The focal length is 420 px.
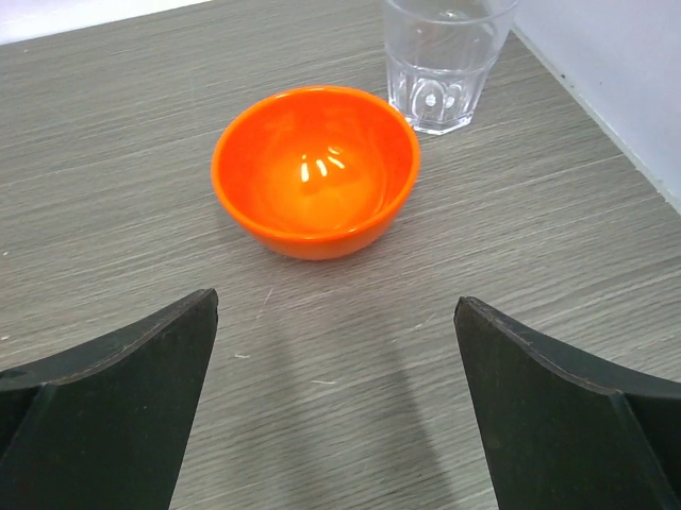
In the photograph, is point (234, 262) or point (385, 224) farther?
point (234, 262)

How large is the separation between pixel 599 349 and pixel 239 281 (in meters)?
0.202

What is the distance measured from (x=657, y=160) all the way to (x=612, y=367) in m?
0.308

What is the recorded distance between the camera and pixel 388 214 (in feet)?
0.657

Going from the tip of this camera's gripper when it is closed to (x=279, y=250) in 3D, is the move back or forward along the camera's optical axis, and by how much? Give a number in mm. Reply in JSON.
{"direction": "forward", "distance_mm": 68}

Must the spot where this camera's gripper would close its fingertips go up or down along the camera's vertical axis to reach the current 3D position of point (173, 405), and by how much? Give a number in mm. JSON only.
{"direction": "down", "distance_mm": 23}

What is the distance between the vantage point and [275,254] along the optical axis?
0.848ft

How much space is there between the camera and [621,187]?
0.271 meters

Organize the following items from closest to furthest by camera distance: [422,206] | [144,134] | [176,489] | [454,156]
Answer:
[176,489] → [422,206] → [454,156] → [144,134]

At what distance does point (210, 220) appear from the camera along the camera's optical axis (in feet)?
0.902

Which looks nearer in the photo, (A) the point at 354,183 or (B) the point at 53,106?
(A) the point at 354,183

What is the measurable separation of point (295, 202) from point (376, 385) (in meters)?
0.115

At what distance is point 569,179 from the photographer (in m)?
0.277

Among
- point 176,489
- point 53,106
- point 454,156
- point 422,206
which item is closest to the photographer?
point 176,489

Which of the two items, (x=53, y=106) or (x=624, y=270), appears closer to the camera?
(x=624, y=270)

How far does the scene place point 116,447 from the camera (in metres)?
0.085

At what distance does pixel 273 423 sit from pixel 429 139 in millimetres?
216

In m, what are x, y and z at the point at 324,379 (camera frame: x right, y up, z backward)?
(-0.009, -0.065, -0.216)

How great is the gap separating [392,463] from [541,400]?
0.128 meters

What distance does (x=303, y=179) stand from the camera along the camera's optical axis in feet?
0.842

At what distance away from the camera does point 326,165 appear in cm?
25.9

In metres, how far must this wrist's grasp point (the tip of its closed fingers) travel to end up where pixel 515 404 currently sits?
0.069

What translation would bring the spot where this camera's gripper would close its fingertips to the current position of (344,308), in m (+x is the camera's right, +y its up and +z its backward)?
(0.004, -0.013, -0.087)

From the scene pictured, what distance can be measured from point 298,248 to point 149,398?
0.117 metres

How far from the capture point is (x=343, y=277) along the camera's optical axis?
0.811 feet

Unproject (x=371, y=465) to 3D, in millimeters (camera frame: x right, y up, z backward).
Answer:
(14, -99, -194)

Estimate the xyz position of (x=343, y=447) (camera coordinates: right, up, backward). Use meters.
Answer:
(0.000, -0.093, -0.198)
